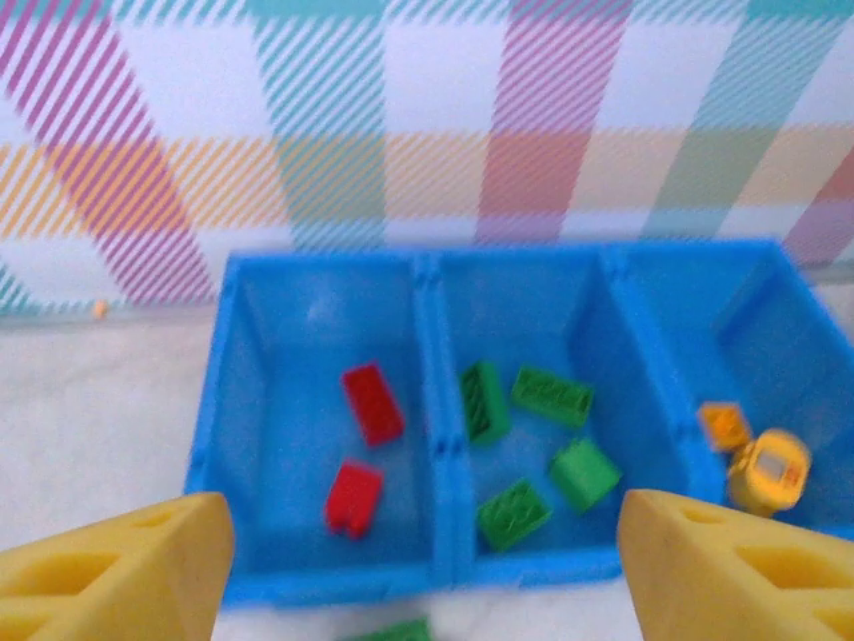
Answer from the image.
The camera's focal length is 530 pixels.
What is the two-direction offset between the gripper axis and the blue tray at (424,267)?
0.2 in right; 2.6 in down
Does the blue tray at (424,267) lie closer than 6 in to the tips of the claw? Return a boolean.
false
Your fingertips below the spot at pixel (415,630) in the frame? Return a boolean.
false
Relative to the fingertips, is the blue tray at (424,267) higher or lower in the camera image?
higher
